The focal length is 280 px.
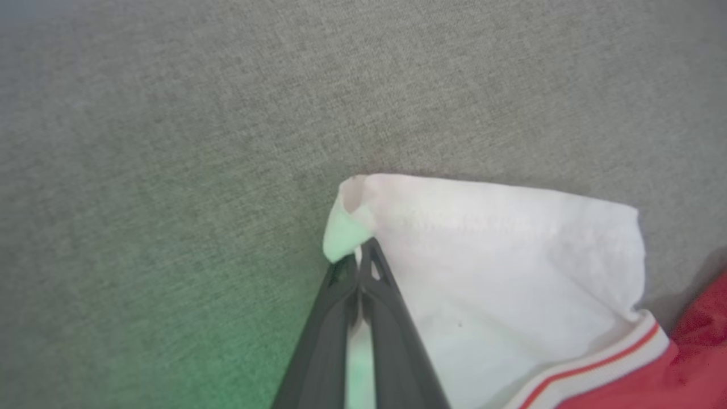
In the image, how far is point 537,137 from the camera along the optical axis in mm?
123

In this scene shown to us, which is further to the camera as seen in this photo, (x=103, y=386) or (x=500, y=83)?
(x=500, y=83)

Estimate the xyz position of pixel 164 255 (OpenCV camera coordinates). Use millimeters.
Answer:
(-68, 21, 93)

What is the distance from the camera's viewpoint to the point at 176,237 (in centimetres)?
9.4

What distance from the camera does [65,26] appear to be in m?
0.090

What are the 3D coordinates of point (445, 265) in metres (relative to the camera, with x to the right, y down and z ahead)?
(0.032, 0.028, 0.107)

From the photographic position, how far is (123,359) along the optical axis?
0.292 feet

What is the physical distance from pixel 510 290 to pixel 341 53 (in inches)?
4.62

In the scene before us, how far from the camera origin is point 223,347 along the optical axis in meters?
0.095

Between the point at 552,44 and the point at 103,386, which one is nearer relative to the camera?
the point at 103,386

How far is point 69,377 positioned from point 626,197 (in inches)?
9.62

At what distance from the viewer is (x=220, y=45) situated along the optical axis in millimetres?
102

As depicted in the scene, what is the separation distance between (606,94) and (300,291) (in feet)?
0.553

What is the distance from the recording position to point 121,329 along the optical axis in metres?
0.089

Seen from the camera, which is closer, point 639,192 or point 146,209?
point 146,209

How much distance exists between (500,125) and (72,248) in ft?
0.542

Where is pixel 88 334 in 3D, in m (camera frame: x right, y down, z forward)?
(-0.092, 0.048, 0.087)

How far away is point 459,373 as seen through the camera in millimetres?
103

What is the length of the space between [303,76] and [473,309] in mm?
111

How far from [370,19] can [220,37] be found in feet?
0.192

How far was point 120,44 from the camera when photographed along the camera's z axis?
0.093 m
